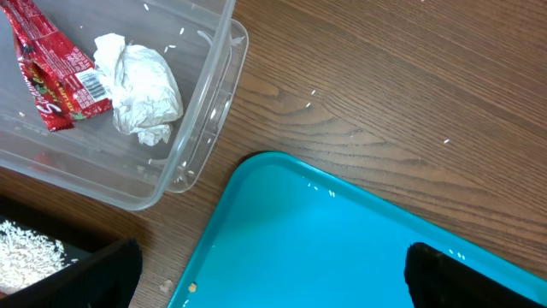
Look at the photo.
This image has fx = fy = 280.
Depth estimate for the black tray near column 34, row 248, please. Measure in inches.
11.4 inches.
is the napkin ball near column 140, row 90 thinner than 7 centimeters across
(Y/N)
Y.
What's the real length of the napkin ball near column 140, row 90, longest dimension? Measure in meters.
0.103 meters.
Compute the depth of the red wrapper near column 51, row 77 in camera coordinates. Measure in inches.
9.1 inches.
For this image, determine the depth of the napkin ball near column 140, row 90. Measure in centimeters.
25.2 centimeters.
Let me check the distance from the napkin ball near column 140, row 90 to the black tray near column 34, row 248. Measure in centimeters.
20.9 centimeters.
